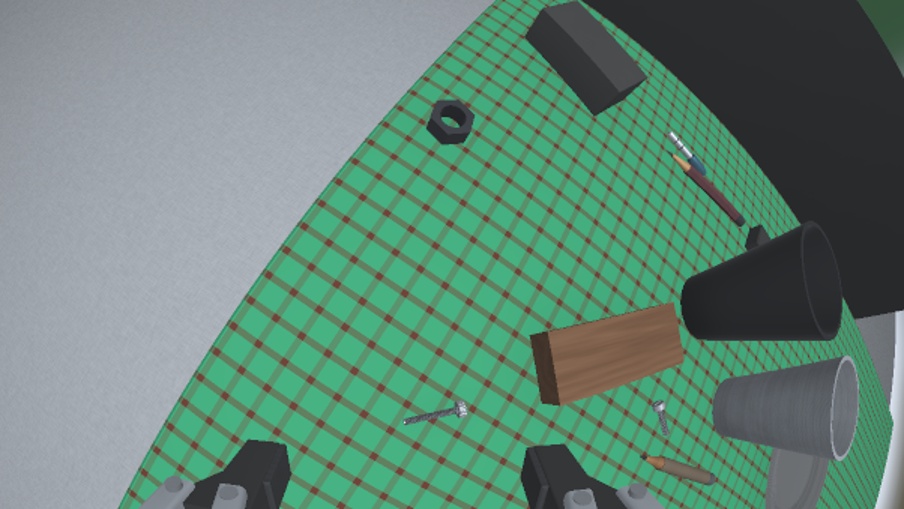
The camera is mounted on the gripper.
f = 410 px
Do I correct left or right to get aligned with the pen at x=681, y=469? right
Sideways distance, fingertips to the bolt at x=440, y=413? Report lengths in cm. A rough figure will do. 2 cm to the right
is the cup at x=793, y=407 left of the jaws no
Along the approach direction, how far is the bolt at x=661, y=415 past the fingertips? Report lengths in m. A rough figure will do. 0.12 m
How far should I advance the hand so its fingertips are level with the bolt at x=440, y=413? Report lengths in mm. 96 mm
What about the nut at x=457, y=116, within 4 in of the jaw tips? no
